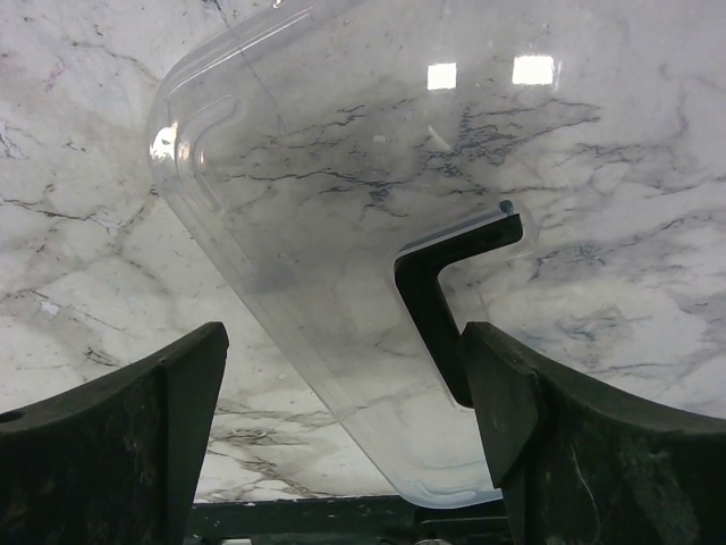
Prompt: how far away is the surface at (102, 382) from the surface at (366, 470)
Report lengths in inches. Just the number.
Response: 6.9

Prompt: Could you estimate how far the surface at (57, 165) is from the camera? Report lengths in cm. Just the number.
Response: 13.5

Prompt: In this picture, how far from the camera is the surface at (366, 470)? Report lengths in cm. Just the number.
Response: 23.7

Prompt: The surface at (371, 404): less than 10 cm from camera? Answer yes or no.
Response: no

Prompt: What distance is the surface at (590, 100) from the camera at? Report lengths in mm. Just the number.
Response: 124

